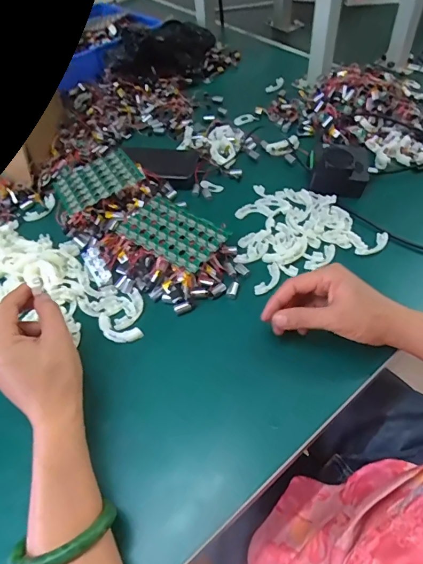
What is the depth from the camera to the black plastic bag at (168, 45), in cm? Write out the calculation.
Opposite edges: (115, 50), (214, 46)
Actual size across the line of sight ≈ 20.3 cm
Apparent size = √((214 − 115)² + (50 − 46)²) = 99 px
Focal length ≈ 410 px
Depth = focal length × actual size / apparent size = 410 × 20.3 / 99 = 84.1 cm
